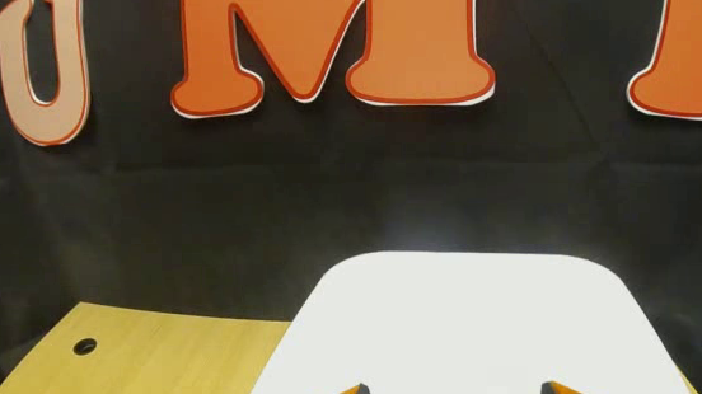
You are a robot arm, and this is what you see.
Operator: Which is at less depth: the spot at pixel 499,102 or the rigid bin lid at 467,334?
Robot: the rigid bin lid at 467,334
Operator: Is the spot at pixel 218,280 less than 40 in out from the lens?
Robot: yes
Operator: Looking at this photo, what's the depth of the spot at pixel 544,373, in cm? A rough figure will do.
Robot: 16 cm
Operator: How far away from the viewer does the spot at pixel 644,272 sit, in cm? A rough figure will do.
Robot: 47 cm
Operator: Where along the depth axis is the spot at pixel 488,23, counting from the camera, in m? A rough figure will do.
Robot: 0.34 m
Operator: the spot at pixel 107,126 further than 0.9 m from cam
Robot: no
